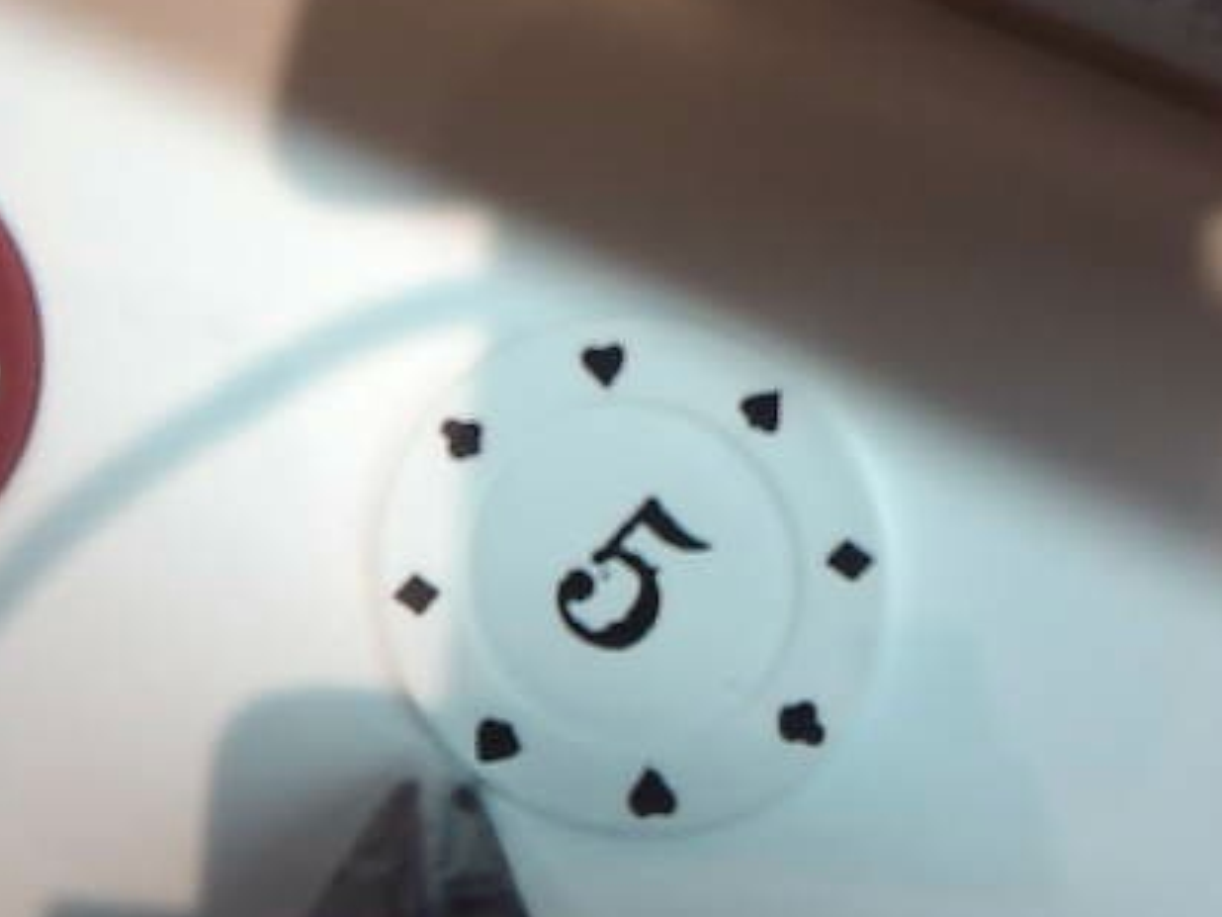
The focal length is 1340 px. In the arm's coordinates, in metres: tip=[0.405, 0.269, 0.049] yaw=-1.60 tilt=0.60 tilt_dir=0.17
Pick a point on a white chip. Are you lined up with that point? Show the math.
White chip: at (636, 577)
Spot straight below the gripper: (467, 743)
Offset right in the image ≈ 0.014 m
Offset up in the image ≈ 0.013 m
Image right, in the arm's axes = (cos(yaw), sin(yaw)) = (cos(-1.60), sin(-1.60)) = (-0.029, -1.000)
Image up, in the arm's axes = (-sin(yaw), cos(yaw)) = (1.000, -0.029)
Move = offset right × image right + offset up × image up = 0.014 × (-0.029, -1.000) + 0.013 × (1.000, -0.029) = (0.013, -0.014) m
Target = tip + move = (0.405, 0.269) + (0.013, -0.014) = (0.418, 0.255) m
Length of the move = √(0.013² + (-0.014)²) = 0.019 m
Lined up (within 0.02 m)? 0.019 < 0.02, so yes
